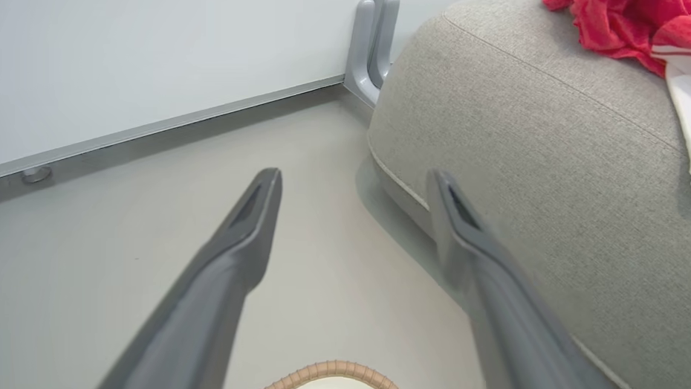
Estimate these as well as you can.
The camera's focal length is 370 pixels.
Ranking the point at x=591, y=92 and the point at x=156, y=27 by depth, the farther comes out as the point at x=156, y=27.
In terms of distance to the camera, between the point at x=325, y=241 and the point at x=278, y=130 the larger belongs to the point at x=278, y=130.
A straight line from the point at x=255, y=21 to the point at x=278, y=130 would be 22 centimetres long.
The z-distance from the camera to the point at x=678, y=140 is 29 centimetres.
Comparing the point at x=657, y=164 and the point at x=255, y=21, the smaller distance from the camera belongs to the point at x=657, y=164.
